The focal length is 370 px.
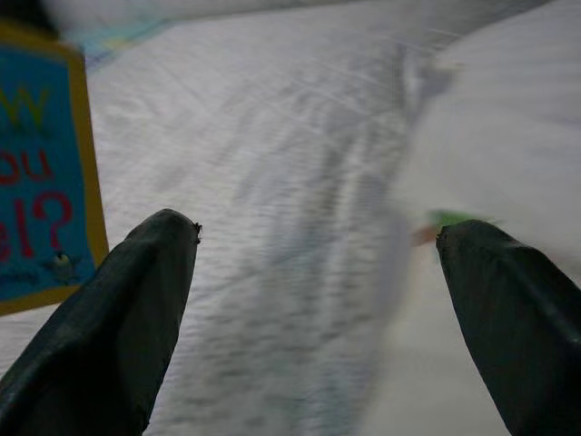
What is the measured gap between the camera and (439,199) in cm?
24.1

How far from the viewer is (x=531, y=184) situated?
7.93 inches

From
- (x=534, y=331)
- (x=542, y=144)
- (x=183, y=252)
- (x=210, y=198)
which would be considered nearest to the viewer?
(x=534, y=331)

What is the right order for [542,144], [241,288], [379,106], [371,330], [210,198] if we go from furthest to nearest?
[379,106] → [210,198] → [241,288] → [371,330] → [542,144]

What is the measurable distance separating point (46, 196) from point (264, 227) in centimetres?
23.9

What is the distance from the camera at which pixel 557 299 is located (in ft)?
0.21

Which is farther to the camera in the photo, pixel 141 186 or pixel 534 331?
pixel 141 186

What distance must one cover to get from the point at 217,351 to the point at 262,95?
56.1cm

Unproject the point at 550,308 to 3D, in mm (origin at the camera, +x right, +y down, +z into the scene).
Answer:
(44, 16, 62)

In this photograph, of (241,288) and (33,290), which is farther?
(241,288)

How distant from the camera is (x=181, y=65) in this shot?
100.8 centimetres

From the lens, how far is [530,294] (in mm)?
66

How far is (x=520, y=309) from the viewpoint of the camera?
0.07 metres

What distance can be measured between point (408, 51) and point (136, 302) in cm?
89.6

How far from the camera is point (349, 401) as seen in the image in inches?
11.11

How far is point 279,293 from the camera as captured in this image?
14.41 inches

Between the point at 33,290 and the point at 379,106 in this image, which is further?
the point at 379,106

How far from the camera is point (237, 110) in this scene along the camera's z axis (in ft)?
2.37

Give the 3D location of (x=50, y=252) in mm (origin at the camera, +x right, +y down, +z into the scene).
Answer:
(-159, 24, 246)

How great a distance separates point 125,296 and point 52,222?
0.23m

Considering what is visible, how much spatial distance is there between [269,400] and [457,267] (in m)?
0.24

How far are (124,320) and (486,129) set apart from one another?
26.8 cm

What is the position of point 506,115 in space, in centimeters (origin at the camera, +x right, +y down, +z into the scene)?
(14.9, -6.9, 25.5)
